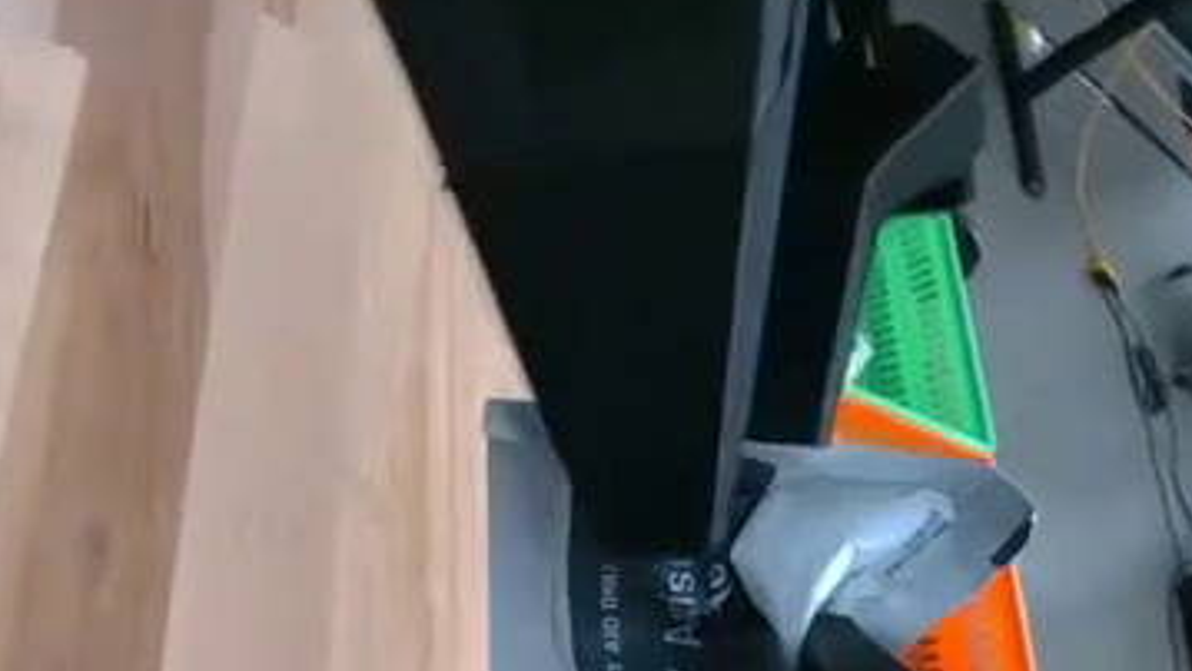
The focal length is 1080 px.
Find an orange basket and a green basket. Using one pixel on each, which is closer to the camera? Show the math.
Orange basket: pixel (967, 659), depth ≈ 45.3 cm
Green basket: pixel (918, 373), depth ≈ 50.7 cm
Compare the depths: 45.3 < 50.7
Closer: orange basket
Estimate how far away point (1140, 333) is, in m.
3.212
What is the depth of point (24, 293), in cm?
27.3
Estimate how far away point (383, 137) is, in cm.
37.3
